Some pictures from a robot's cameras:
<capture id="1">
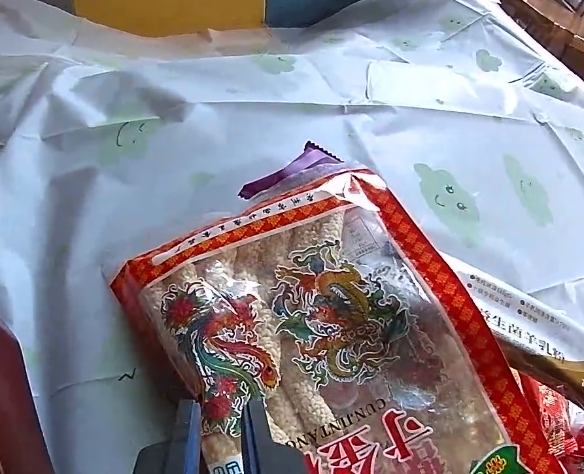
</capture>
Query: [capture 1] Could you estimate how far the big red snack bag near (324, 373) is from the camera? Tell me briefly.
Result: About 14.2 cm from the camera.
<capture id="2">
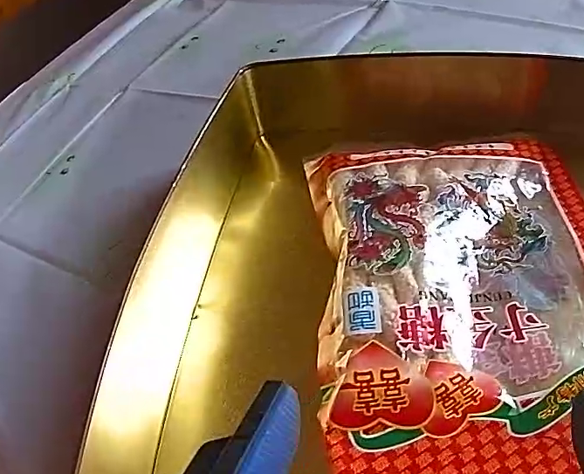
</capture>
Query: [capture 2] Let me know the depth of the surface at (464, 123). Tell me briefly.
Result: Estimated at 30.2 cm.
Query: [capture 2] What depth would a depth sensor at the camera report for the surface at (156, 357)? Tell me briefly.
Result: Maybe 22.3 cm.
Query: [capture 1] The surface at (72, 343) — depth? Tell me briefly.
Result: Approximately 16.0 cm.
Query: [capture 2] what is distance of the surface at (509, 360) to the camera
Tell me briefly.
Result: 19.8 cm, roughly.
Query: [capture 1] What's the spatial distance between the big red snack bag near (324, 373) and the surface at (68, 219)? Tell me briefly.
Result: They're about 15.8 cm apart.
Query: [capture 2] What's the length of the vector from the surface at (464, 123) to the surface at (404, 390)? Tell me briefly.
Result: About 17.7 cm.
